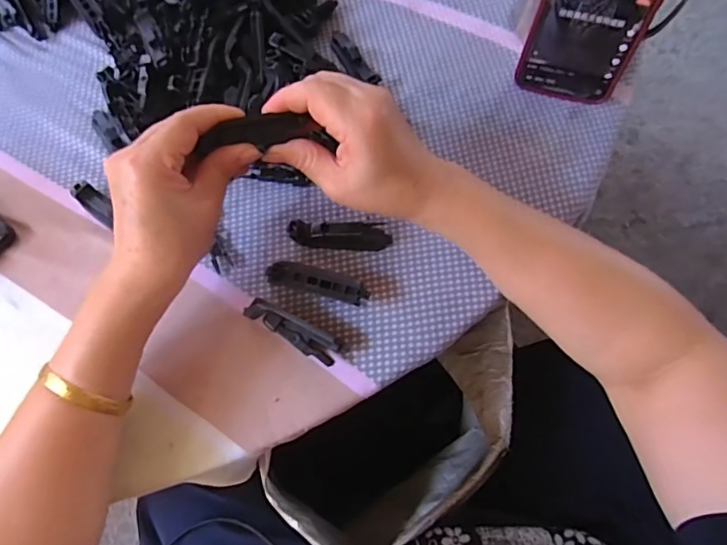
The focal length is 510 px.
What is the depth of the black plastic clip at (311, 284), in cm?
35.8
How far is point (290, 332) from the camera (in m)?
0.34
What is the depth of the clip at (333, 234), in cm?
37.4
